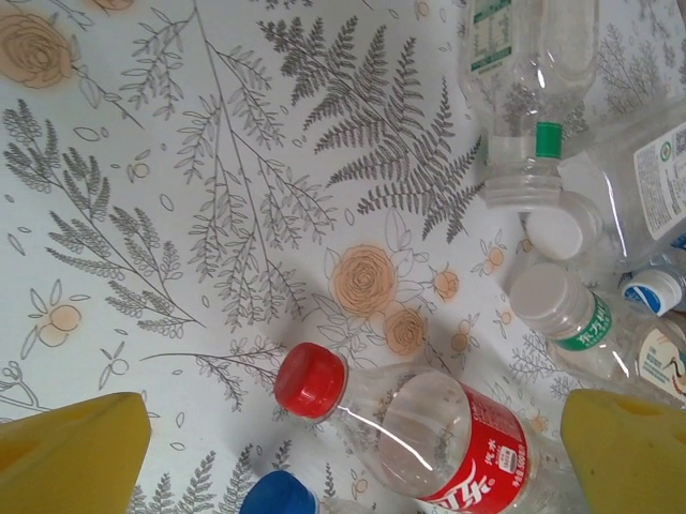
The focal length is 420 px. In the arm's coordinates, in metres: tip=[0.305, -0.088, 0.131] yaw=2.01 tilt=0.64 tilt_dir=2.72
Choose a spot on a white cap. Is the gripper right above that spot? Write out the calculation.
White cap: pixel (563, 230)
Spot straight below the gripper: (229, 321)
Offset right in the image ≈ 0.189 m
Offset up in the image ≈ 0.040 m
Image right, in the arm's axes = (cos(yaw), sin(yaw)) = (cos(2.01), sin(2.01)) = (-0.425, 0.905)
Image up, in the arm's axes = (-sin(yaw), cos(yaw)) = (-0.905, -0.425)
Move = offset right × image right + offset up × image up = 0.189 × (-0.425, 0.905) + 0.040 × (-0.905, -0.425) = (-0.117, 0.154) m
Goal = tip + move = (0.305, -0.088) + (-0.117, 0.154) = (0.188, 0.066) m
Length of the move = √((-0.117)² + 0.154²) = 0.193 m
Lined up (within 0.02 m)? 0.193 ≥ 0.02, so no
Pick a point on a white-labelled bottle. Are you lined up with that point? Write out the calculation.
White-labelled bottle: pixel (604, 337)
Spot straight below the gripper: (229, 321)
Offset right in the image ≈ 0.210 m
Offset up in the image ≈ -0.026 m
Image right, in the arm's axes = (cos(yaw), sin(yaw)) = (cos(2.01), sin(2.01)) = (-0.425, 0.905)
Image up, in the arm's axes = (-sin(yaw), cos(yaw)) = (-0.905, -0.425)
Move = offset right × image right + offset up × image up = 0.210 × (-0.425, 0.905) + (-0.026) × (-0.905, -0.425) = (-0.066, 0.201) m
Goal = tip + move = (0.305, -0.088) + (-0.066, 0.201) = (0.239, 0.113) m
Length of the move = √((-0.066)² + 0.201²) = 0.212 m
Lined up (within 0.02 m)? 0.212 ≥ 0.02, so no
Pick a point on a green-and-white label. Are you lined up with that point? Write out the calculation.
Green-and-white label: pixel (487, 50)
Spot straight below the gripper: (229, 321)
Offset right in the image ≈ 0.135 m
Offset up in the image ≈ 0.139 m
Image right, in the arm's axes = (cos(yaw), sin(yaw)) = (cos(2.01), sin(2.01)) = (-0.425, 0.905)
Image up, in the arm's axes = (-sin(yaw), cos(yaw)) = (-0.905, -0.425)
Move = offset right × image right + offset up × image up = 0.135 × (-0.425, 0.905) + 0.139 × (-0.905, -0.425) = (-0.183, 0.063) m
Goal = tip + move = (0.305, -0.088) + (-0.183, 0.063) = (0.122, -0.025) m
Length of the move = √((-0.183)² + 0.063²) = 0.194 m
Lined up (within 0.02 m)? 0.194 ≥ 0.02, so no
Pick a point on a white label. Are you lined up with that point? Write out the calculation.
White label: pixel (660, 160)
Spot straight below the gripper: (229, 321)
Offset right in the image ≈ 0.263 m
Offset up in the image ≈ 0.084 m
Image right, in the arm's axes = (cos(yaw), sin(yaw)) = (cos(2.01), sin(2.01)) = (-0.425, 0.905)
Image up, in the arm's axes = (-sin(yaw), cos(yaw)) = (-0.905, -0.425)
Move = offset right × image right + offset up × image up = 0.263 × (-0.425, 0.905) + 0.084 × (-0.905, -0.425) = (-0.188, 0.202) m
Goal = tip + move = (0.305, -0.088) + (-0.188, 0.202) = (0.117, 0.114) m
Length of the move = √((-0.188)² + 0.202²) = 0.276 m
Lined up (within 0.02 m)? 0.276 ≥ 0.02, so no
